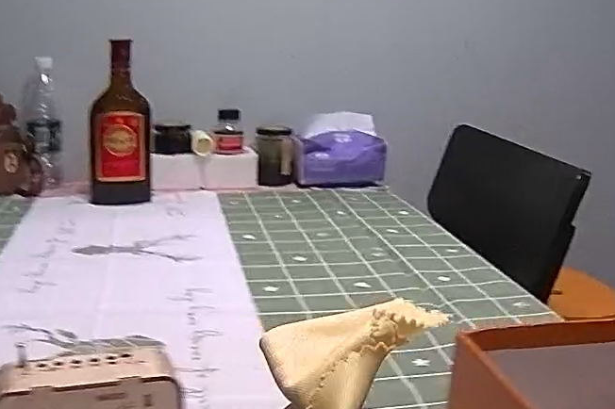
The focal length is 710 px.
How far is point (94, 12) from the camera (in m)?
1.096
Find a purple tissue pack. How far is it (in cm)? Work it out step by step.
Location: (342, 157)
Edges: (297, 150), (388, 150)
Apparent size = 388 - 297 = 91 px
Real size ~ 15.5 cm
Distance from the camera = focal length * real size / apparent size = 710 * 15.5 / 91 = 120.9 cm
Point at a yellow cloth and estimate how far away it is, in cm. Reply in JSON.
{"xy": [340, 360], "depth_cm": 15.6}
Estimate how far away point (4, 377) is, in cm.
37.7
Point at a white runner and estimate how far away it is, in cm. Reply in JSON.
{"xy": [114, 285], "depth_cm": 72.0}
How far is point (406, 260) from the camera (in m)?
0.846
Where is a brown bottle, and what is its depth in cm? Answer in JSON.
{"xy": [121, 143], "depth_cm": 101.4}
